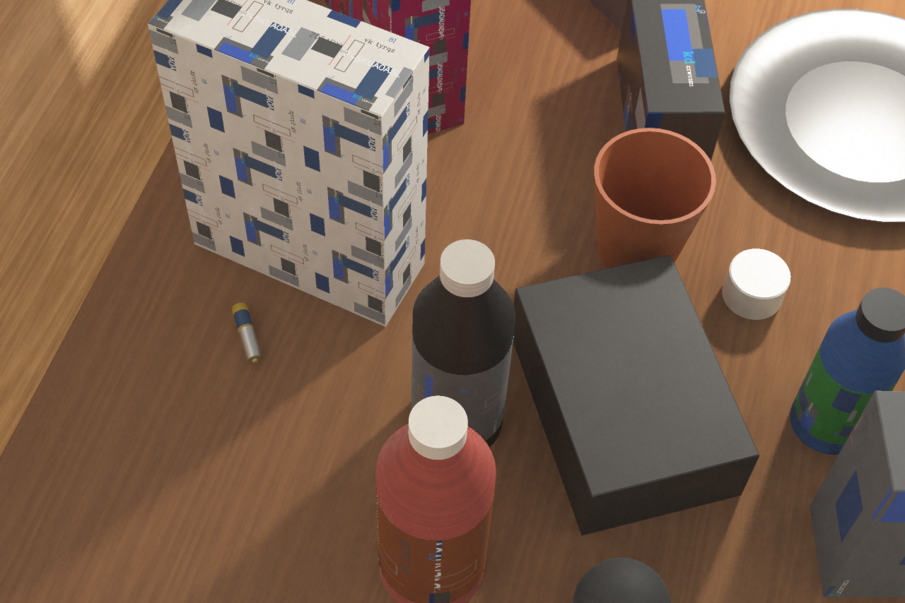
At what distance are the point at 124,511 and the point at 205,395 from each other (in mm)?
94

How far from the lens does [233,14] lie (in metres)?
0.82

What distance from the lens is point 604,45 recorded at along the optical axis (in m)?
1.11

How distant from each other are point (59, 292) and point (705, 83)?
2.095 ft

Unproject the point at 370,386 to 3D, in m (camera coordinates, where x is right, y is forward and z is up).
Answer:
(-0.055, 0.936, -0.056)

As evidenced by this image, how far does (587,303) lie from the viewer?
909 millimetres

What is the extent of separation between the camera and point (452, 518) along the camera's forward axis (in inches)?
29.27

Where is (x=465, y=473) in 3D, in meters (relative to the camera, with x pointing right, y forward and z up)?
(0.007, 0.735, -0.090)

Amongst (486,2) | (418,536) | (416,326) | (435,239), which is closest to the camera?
(418,536)

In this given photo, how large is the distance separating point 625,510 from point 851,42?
1.506 ft

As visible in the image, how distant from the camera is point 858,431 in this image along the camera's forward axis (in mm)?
801

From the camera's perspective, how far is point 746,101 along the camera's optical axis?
3.495ft

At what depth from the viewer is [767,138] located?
1.05 m

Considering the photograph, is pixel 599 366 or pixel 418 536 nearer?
pixel 418 536

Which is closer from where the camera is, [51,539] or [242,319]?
[51,539]

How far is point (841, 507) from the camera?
32.67 inches

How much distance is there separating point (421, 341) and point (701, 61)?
13.07 inches
